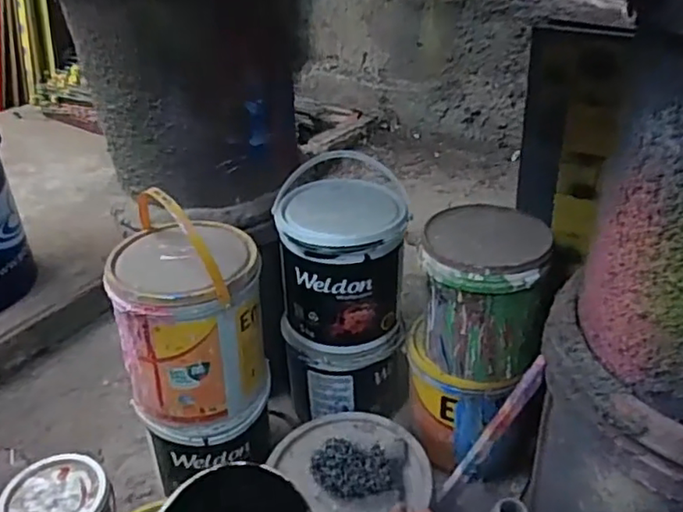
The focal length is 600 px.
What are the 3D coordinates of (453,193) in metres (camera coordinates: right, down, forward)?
(0.314, -0.177, 1.686)

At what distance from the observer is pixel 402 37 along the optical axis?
6.333ft

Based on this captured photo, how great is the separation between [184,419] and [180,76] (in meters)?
0.424

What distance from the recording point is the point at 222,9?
705 millimetres

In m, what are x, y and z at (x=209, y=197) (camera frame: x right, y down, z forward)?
(-0.180, -0.081, 0.820)

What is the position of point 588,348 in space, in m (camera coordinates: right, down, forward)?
(0.228, 0.086, 0.555)

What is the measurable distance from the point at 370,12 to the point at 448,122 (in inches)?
17.92

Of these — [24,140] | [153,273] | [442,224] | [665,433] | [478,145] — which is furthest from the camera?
[24,140]

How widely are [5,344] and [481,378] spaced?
888 millimetres

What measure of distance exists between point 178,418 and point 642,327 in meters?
0.542

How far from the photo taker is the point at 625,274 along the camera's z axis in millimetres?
483

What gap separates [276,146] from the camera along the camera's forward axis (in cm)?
87.2

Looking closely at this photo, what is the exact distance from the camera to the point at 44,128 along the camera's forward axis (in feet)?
7.126

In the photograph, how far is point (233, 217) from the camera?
82.6cm

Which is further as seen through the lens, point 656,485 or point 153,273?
point 153,273

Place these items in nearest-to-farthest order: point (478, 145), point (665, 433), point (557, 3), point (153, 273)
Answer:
point (665, 433), point (153, 273), point (557, 3), point (478, 145)

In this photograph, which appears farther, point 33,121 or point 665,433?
point 33,121

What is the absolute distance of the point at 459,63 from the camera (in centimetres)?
188.4

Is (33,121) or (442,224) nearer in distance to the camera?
(442,224)

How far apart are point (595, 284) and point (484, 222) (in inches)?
10.17

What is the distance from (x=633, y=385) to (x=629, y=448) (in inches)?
2.11

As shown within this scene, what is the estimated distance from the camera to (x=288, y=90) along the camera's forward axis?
0.861m

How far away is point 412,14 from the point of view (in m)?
1.876
